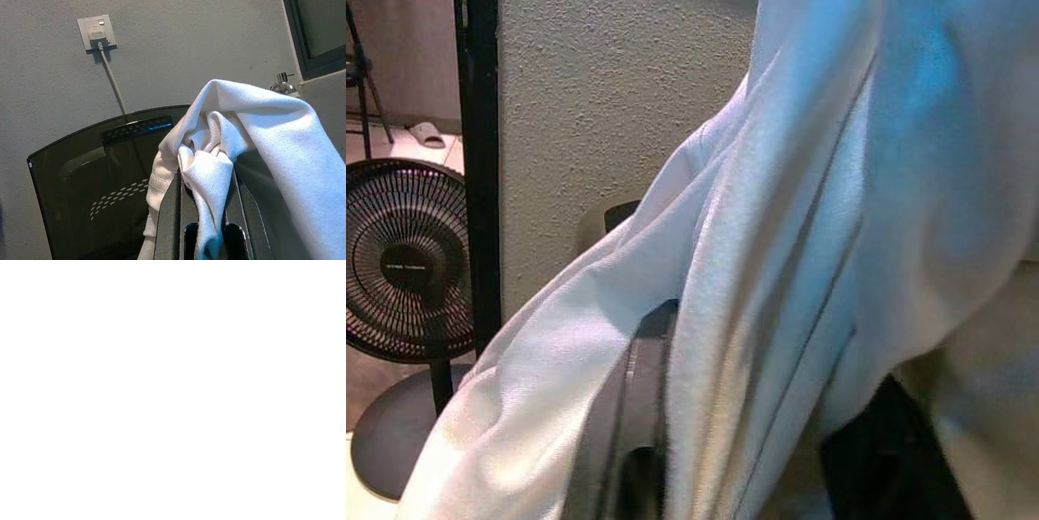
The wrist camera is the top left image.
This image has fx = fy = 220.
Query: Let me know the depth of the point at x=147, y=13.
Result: The depth of the point at x=147, y=13 is 63.8 centimetres.
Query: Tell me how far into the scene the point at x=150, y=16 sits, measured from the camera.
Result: From where the picture was taken, the point at x=150, y=16 is about 64.1 centimetres away.
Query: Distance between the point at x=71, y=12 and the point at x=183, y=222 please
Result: The distance of the point at x=71, y=12 from the point at x=183, y=222 is about 68.3 centimetres.
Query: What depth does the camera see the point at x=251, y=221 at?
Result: In this image, the depth of the point at x=251, y=221 is roughly 6.7 centimetres.
